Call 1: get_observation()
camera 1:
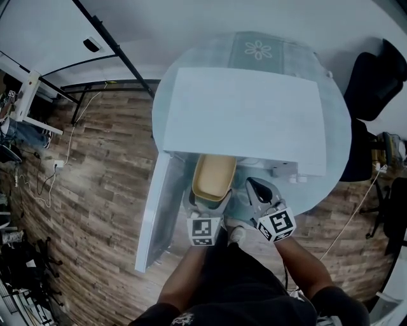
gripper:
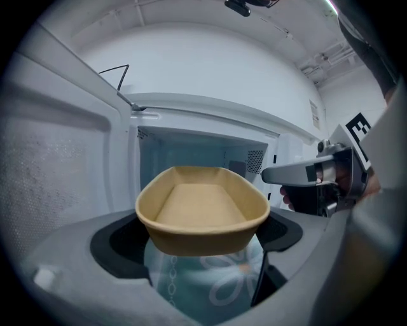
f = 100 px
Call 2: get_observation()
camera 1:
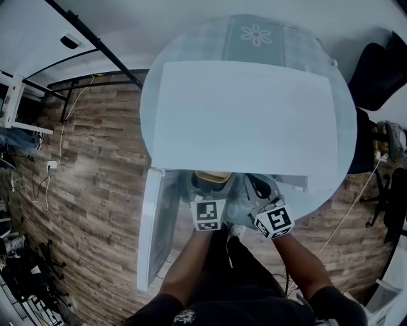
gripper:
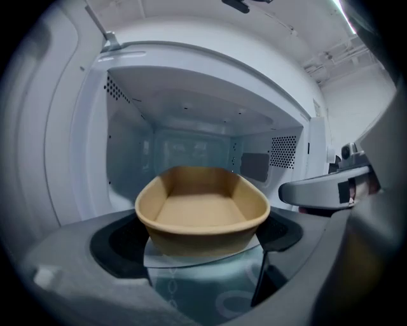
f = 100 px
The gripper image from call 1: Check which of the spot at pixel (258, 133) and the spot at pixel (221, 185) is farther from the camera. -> Looks like the spot at pixel (258, 133).
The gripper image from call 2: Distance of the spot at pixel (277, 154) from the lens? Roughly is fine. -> Somewhere near 19 centimeters.
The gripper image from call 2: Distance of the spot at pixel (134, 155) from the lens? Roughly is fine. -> Estimated at 19 centimeters.
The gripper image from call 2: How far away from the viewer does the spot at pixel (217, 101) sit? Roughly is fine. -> The depth is 12 centimeters.
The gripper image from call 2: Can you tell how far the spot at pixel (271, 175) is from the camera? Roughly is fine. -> 20 centimeters from the camera.
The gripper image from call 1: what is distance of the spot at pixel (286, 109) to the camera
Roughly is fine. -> It's 97 centimeters away.
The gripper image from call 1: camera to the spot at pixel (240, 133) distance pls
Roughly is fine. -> About 19 centimeters.
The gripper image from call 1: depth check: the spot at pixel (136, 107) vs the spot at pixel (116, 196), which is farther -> It would be the spot at pixel (136, 107).
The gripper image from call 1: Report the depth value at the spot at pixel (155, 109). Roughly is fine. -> About 14 centimeters from the camera.
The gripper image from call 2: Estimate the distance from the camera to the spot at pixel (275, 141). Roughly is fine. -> 19 centimeters.
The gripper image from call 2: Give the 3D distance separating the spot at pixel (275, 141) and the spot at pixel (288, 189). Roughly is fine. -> Close to 14 centimeters.
